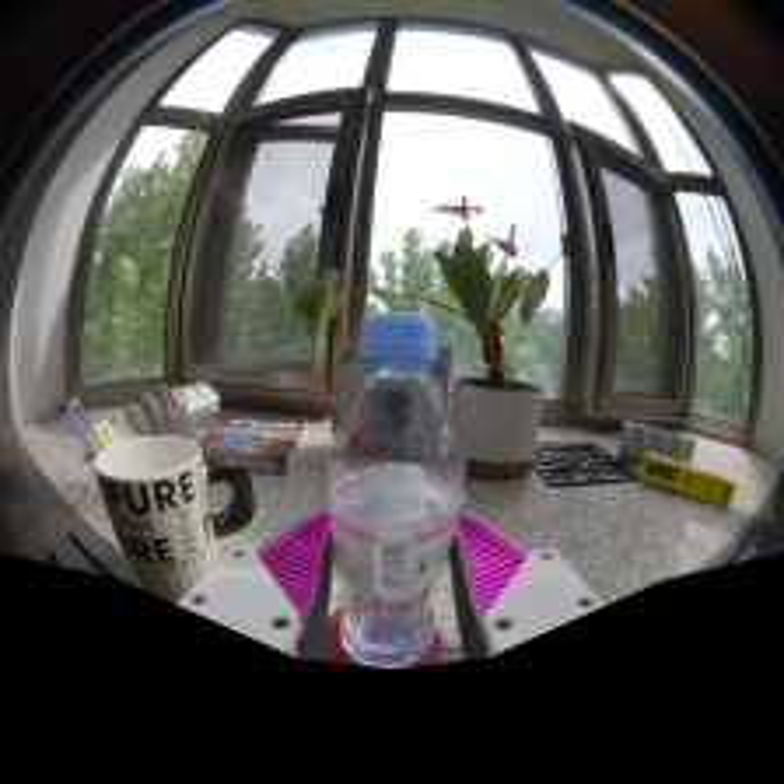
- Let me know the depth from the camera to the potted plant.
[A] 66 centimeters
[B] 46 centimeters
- B
